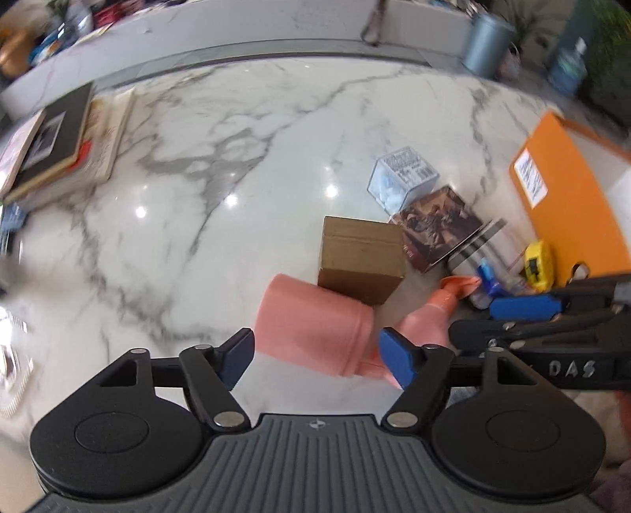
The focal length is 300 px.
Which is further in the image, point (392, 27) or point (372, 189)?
point (392, 27)

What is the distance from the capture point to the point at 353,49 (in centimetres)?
128.1

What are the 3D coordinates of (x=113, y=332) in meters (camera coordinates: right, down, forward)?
(-0.189, 0.065, 0.221)

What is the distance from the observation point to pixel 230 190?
29.4 cm

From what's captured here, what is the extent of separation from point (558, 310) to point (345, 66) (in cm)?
48.2

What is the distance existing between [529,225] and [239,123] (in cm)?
39.9

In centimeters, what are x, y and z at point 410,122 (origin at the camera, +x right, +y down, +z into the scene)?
(13.2, -19.7, 36.5)

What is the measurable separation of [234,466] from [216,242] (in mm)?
243

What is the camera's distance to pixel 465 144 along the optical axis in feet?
1.18

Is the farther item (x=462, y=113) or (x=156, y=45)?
(x=156, y=45)

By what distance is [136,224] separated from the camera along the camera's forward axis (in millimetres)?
270

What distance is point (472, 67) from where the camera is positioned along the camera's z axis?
1301 millimetres

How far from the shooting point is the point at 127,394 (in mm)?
60

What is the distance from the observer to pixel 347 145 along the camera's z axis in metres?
0.33

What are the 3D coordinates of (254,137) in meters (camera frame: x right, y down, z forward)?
(-0.076, -0.153, 0.330)

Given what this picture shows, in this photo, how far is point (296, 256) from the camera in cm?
26.6

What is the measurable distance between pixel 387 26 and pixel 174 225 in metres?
1.73

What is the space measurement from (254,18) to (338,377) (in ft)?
5.59

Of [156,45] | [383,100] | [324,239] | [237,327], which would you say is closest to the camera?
[324,239]

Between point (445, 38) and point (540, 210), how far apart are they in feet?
5.72

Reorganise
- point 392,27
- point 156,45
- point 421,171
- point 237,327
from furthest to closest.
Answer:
point 392,27 → point 156,45 → point 421,171 → point 237,327

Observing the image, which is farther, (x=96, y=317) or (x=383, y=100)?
(x=383, y=100)

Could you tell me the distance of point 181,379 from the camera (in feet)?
0.29
